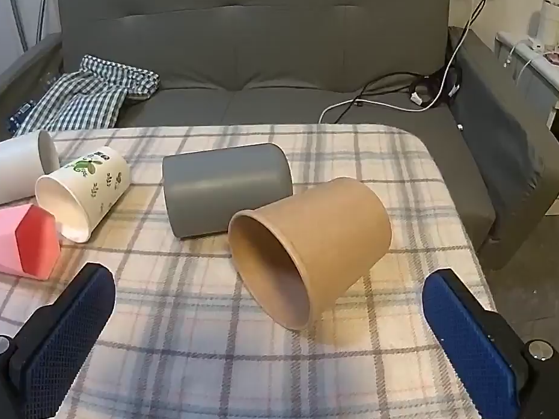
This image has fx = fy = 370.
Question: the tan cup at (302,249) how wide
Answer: 7.3 centimeters.

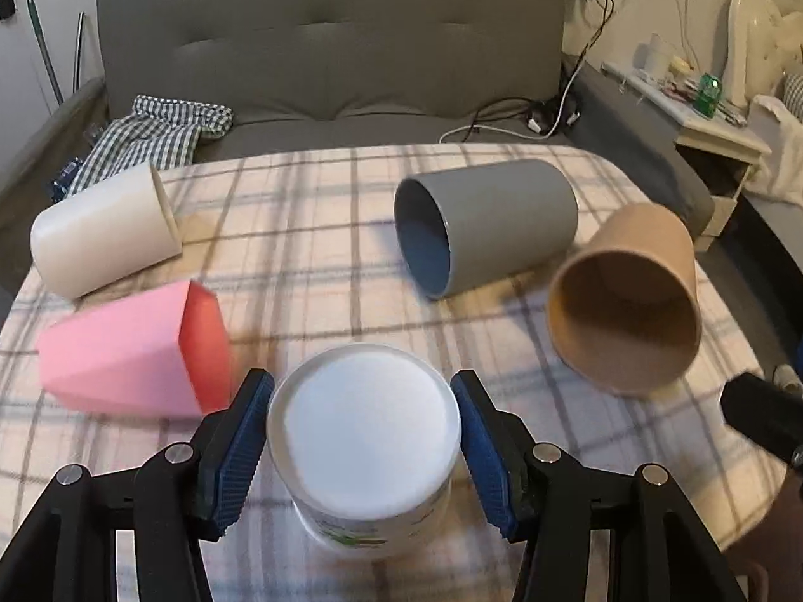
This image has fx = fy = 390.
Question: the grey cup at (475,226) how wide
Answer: 6.2 centimeters.

